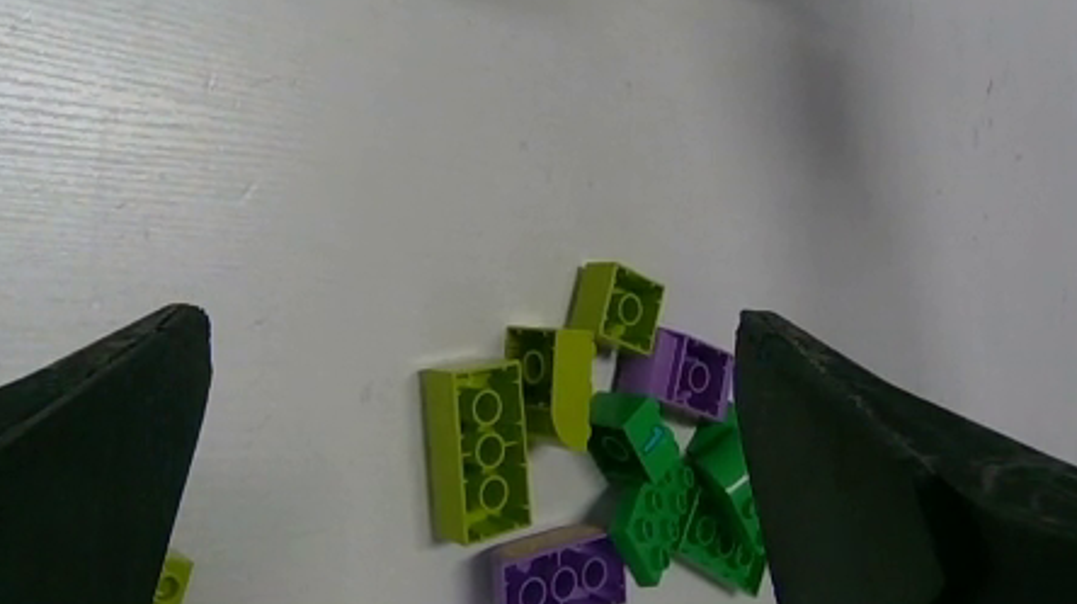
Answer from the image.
how long is the yellow-green lego at (474, 406)
Report lengths in cm. Roughly is fine. Just the number. 6
Width across the yellow-green lego at (474, 406), please. Report lengths in cm. Roughly is fine. Just the number. 4
I'd like the distance from the camera to the purple lego at (559, 578). Report lengths in cm. Roughly is fine. Just the number. 38
